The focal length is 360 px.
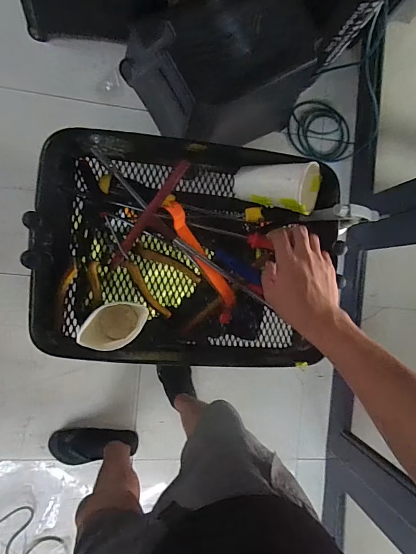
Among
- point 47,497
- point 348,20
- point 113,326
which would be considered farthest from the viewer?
point 47,497

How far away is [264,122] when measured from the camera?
128.2 centimetres

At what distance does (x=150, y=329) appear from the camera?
2.187 feet

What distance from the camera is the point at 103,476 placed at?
2.979 feet

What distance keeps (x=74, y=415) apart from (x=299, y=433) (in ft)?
2.61

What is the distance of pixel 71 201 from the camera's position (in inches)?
21.64

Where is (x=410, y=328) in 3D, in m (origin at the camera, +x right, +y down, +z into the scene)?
(0.755, 0.193, 1.344)

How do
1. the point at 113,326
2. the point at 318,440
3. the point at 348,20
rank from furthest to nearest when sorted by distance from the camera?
the point at 318,440
the point at 348,20
the point at 113,326

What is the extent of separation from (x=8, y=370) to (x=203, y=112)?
1.00m

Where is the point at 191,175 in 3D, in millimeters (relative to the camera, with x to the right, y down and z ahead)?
(-26, -163, 580)

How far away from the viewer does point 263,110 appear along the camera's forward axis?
4.091 ft

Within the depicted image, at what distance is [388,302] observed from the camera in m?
1.35

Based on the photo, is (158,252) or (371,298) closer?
(158,252)

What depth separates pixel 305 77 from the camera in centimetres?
123.7

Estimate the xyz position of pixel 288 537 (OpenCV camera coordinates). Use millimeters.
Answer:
(82, 265, 366)

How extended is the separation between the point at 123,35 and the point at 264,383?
51.49 inches

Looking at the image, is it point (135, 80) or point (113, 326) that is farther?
point (135, 80)

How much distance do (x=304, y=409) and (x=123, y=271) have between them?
1023 mm

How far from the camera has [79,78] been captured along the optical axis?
4.120ft

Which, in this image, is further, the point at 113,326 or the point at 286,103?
the point at 286,103

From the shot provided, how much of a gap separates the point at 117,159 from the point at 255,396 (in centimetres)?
102.4

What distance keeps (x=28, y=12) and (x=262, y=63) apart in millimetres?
809

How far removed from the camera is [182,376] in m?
1.21
